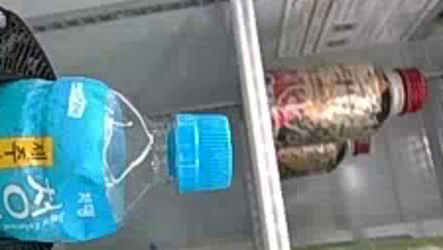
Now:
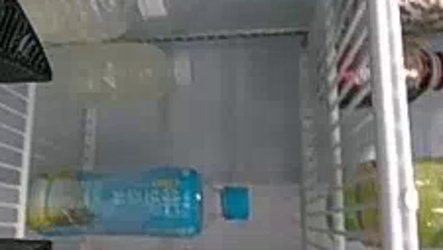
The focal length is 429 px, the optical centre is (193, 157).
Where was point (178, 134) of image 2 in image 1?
[139, 206]
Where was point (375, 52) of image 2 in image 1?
[259, 193]
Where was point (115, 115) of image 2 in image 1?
hidden
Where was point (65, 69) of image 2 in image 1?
hidden
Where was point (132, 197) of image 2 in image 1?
out of view
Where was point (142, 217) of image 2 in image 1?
out of view
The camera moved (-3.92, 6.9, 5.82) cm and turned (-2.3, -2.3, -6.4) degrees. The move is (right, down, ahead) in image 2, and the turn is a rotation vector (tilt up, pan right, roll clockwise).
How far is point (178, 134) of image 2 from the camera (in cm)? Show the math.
Same point in image 1: (139, 206)
Lens distortion: small
Without the rotation = (139, 206) rotated by (2.3, 2.3, 6.4) degrees = (152, 183)
Disparity in y = 183 − 134 = 49 px
Pixels from centre = 183 − 157 = 26 px
Depth = (focal length × move down − pixels from centre × move ahead) / disparity = (429 × 6.9 − 26 × 5.82) / 49 = (2960.1 − 151.32) / 49 = 2808.78 / 49 = 57.3 cm
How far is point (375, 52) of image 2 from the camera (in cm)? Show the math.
Same point in image 1: (259, 193)
Lens distortion: small
Without the rotation = (259, 193) rotated by (2.3, 2.3, 6.4) degrees = (273, 184)
Disparity in y = 184 − 52 = 132 px
Pixels from centre = 184 − 157 = 27 px
Depth = (focal length × move down − pixels from centre × move ahead) / disparity = (429 × 6.9 − 27 × 5.82) / 132 = (2960.1 − 157.14) / 132 = 2802.96 / 132 = 21.2 cm
